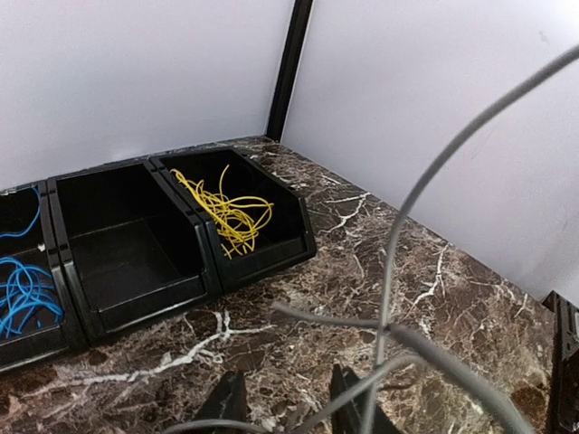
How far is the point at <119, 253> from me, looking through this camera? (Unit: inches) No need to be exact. 12in.
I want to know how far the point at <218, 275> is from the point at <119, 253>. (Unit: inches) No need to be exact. 5in.
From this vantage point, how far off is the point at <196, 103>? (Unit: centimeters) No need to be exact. 58cm.
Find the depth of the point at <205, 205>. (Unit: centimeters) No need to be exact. 27cm.
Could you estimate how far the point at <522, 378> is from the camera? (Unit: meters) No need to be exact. 0.25m.
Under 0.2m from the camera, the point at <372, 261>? No.
